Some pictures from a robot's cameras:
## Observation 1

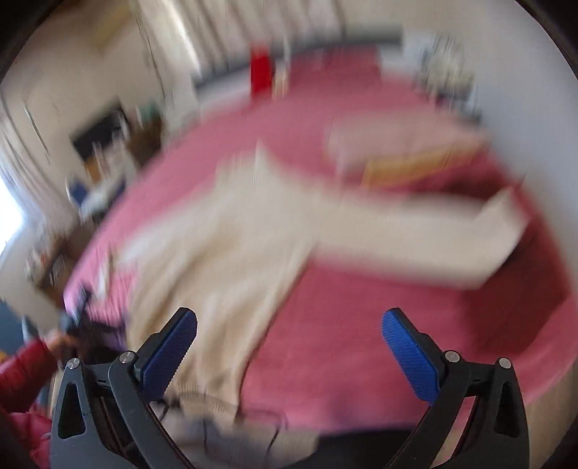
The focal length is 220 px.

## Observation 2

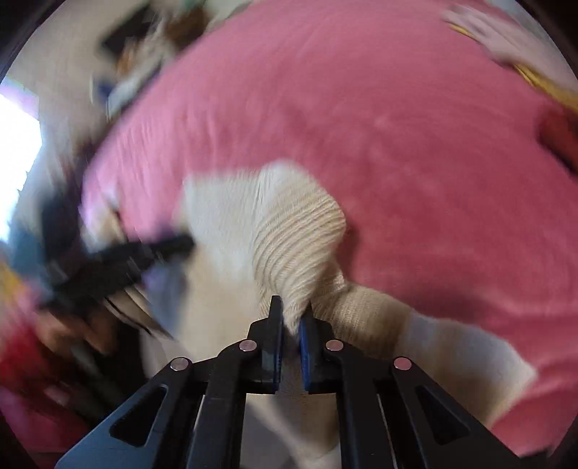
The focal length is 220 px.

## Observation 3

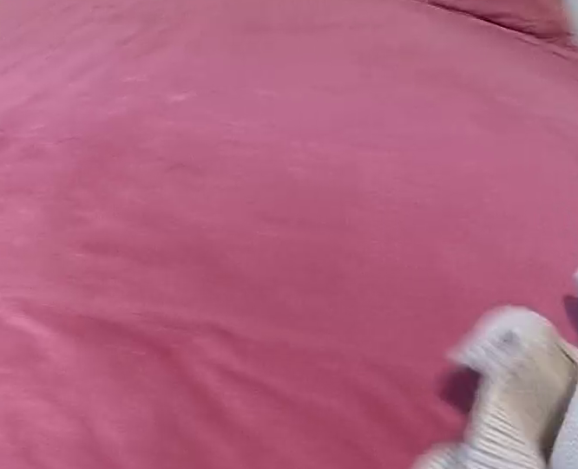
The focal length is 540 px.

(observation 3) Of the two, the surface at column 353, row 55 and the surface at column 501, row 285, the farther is the surface at column 353, row 55.
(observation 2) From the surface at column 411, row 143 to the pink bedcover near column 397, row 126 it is 0.024 m.
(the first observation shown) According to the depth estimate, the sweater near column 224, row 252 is 0.513 m from the camera.
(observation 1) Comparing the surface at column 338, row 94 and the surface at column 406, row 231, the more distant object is the surface at column 338, row 94.
